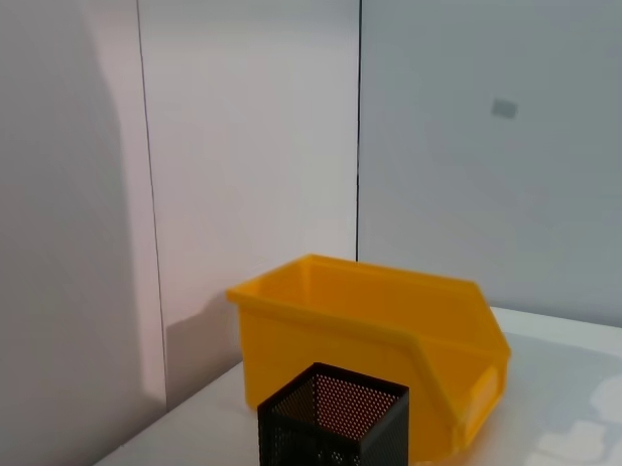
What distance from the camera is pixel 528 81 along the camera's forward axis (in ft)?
2.492

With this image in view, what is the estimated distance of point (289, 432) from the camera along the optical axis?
35.9 centimetres

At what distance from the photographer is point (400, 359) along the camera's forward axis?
464mm

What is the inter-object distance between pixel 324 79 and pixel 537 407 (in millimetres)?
448

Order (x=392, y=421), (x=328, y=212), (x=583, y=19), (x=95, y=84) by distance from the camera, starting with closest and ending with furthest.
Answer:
(x=392, y=421) < (x=95, y=84) < (x=583, y=19) < (x=328, y=212)

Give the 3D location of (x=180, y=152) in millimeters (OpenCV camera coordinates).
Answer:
(-121, -75, 574)

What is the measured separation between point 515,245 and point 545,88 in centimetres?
20.1

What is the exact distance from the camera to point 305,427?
0.353 metres

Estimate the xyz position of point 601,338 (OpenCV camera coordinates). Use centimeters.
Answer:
(33.9, 12.4, 72.8)

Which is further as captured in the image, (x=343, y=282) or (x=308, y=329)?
(x=343, y=282)

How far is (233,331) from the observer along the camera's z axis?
68.2 cm

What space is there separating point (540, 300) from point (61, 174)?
0.616 m

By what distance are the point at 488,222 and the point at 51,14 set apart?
58.3 centimetres

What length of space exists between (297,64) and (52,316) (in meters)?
0.398

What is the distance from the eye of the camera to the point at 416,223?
0.864m

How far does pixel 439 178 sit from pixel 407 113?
9.8cm

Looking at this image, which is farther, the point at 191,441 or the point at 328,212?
the point at 328,212

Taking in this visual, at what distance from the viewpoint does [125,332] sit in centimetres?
54.7

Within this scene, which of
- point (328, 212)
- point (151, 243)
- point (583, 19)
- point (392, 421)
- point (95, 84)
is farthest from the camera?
point (328, 212)

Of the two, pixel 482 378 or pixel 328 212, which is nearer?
pixel 482 378

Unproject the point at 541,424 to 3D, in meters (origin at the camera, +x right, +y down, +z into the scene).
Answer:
(0.205, 0.170, 0.552)

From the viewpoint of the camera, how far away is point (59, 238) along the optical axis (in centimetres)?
47.8

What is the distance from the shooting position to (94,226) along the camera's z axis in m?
0.503
